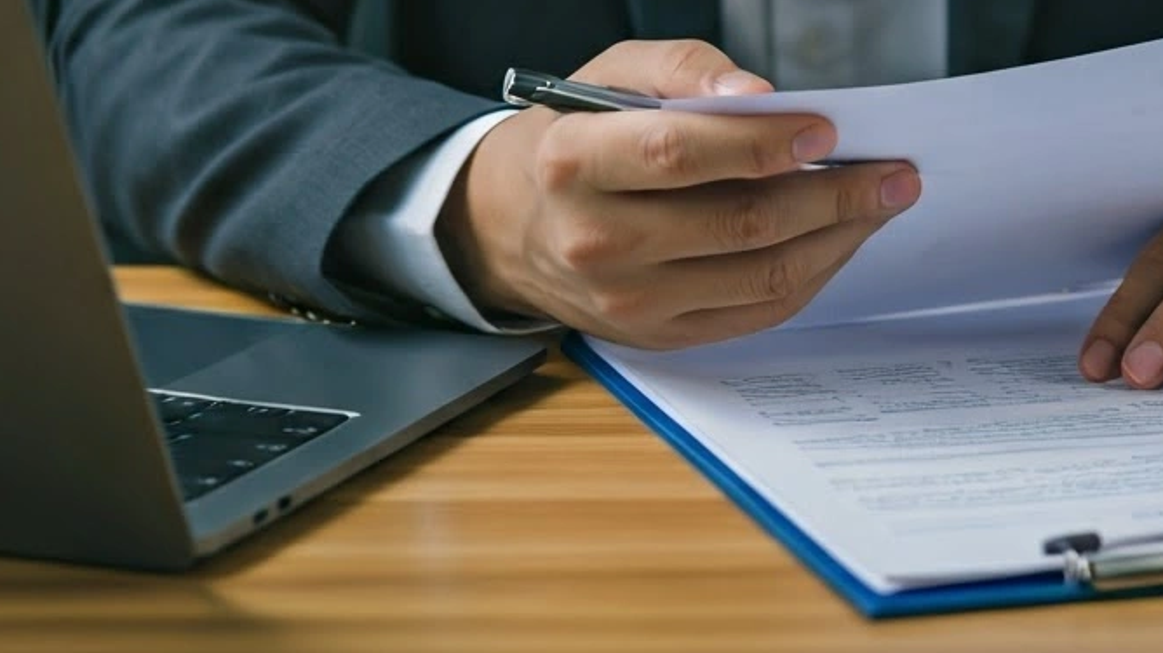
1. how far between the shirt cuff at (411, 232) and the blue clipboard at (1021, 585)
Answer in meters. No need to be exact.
The direct distance between the shirt cuff at (411, 232) and the blue clipboard at (1021, 585) works out to 0.34 meters.
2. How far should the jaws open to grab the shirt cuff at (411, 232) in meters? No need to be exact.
In reality, the shirt cuff at (411, 232) is 0.06 meters wide.
